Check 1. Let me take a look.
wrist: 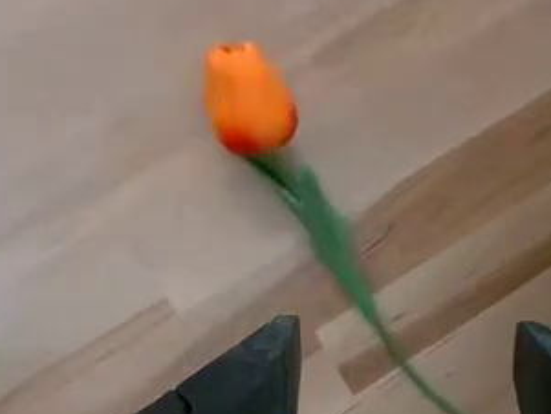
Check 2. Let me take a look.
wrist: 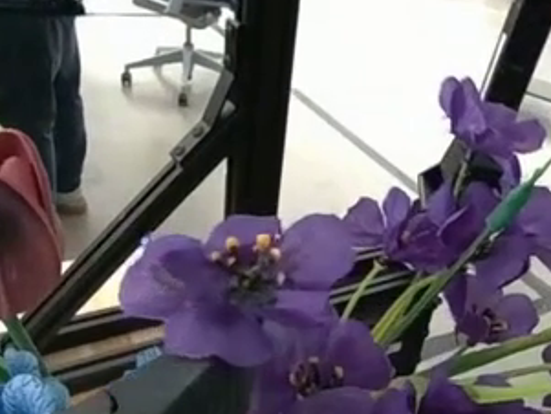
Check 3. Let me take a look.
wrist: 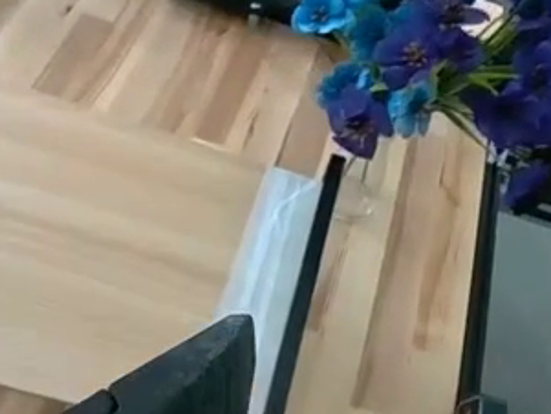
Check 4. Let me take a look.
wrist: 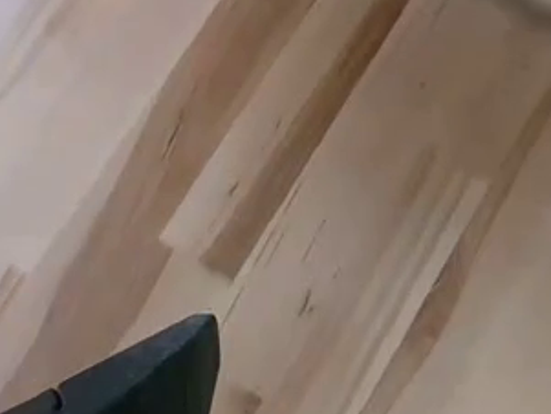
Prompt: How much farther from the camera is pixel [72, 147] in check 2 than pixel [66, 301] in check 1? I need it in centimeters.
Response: 199cm

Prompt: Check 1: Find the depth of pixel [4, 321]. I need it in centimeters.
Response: About 27cm

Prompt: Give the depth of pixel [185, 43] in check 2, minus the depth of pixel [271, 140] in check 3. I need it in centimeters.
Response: 287cm

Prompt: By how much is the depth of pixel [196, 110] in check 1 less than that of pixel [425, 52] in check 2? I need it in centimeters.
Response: 420cm

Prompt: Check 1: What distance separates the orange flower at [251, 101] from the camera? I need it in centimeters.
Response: About 23cm

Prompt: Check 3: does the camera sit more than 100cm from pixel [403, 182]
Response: No

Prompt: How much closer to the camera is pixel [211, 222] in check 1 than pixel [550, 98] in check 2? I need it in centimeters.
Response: 321cm

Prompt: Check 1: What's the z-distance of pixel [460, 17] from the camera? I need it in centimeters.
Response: About 27cm

